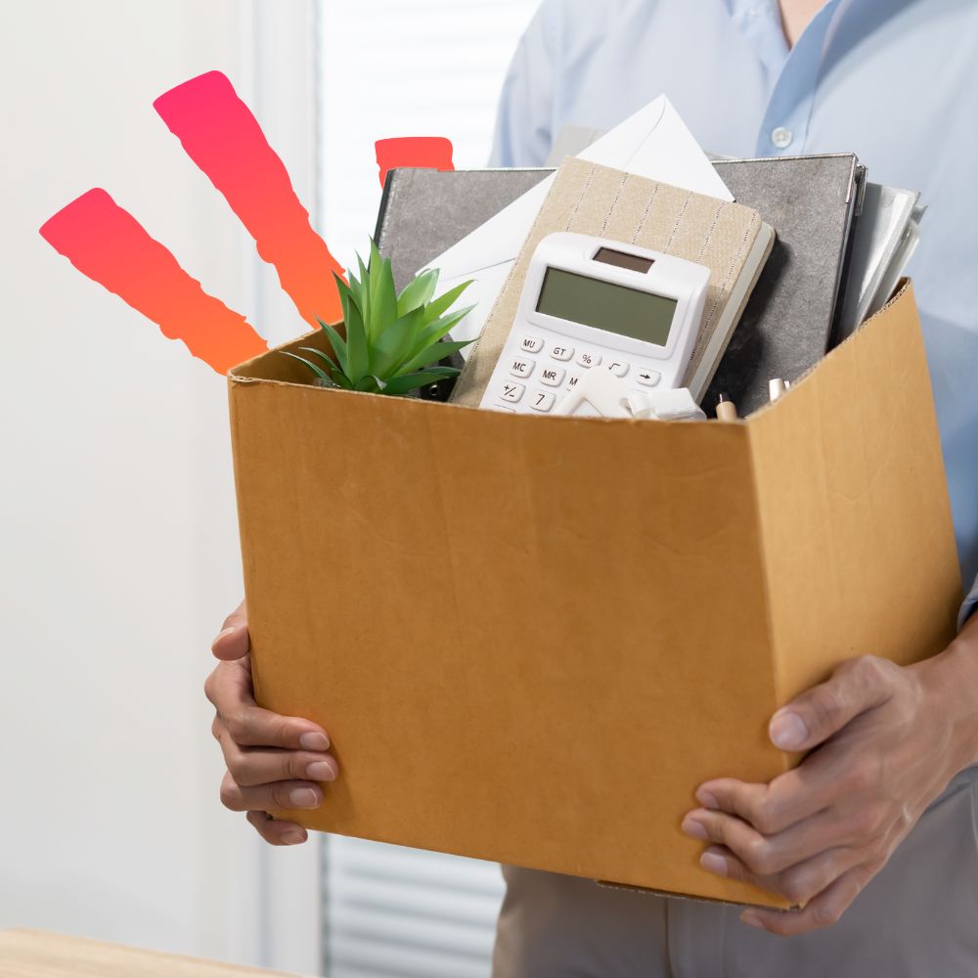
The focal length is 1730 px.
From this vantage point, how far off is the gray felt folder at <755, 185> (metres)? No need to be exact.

1.06 m.

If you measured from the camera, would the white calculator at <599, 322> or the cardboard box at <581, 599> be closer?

The cardboard box.

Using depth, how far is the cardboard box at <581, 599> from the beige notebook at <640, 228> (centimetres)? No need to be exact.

28 cm.

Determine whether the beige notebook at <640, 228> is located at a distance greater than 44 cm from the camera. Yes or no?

Yes.

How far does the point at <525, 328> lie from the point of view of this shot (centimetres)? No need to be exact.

102 cm.

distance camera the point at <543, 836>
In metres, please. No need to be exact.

0.92 m.

